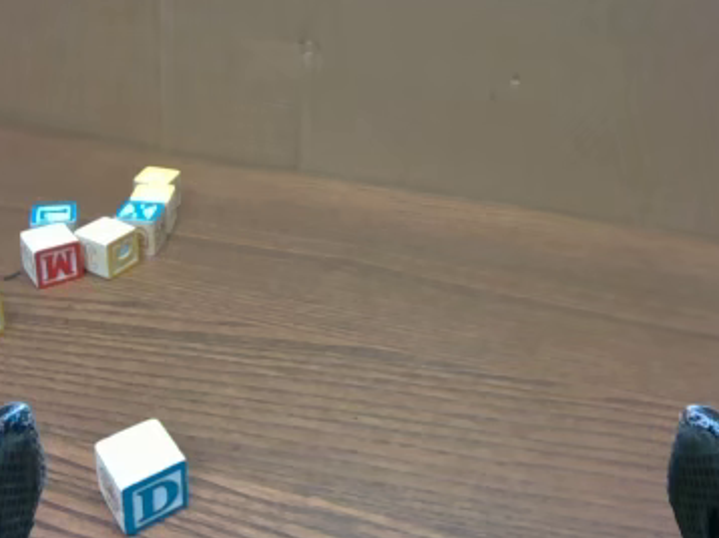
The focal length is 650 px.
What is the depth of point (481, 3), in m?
0.553
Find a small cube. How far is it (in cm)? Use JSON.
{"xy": [141, 462], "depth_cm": 27.8}
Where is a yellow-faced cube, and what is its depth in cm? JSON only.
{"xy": [109, 237], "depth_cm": 44.4}
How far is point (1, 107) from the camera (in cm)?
69.8
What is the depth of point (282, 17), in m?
0.594
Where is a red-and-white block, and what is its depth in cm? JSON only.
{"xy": [51, 245], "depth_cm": 42.9}
